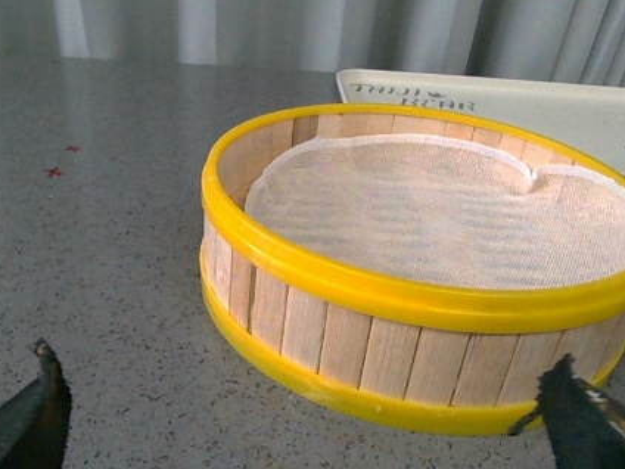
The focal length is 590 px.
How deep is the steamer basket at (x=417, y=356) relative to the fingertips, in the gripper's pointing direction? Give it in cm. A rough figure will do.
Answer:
That'd be 9 cm.
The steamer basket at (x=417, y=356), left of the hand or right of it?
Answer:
Right, I think.
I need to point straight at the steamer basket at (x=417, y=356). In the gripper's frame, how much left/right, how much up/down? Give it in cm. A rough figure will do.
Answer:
The gripper should go 5 cm right and 7 cm down.
